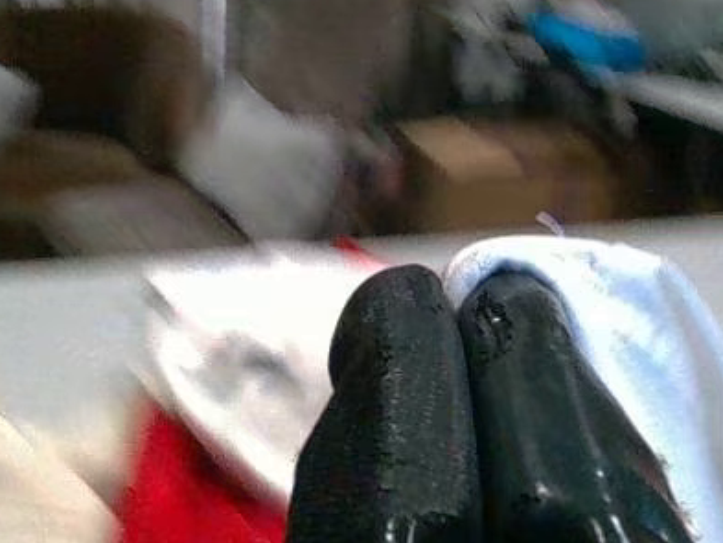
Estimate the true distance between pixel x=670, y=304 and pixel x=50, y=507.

23.3 centimeters.

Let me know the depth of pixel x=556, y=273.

10.3 centimeters.

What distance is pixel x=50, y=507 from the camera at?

27.2 centimeters.

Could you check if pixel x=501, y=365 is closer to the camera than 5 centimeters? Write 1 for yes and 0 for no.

0

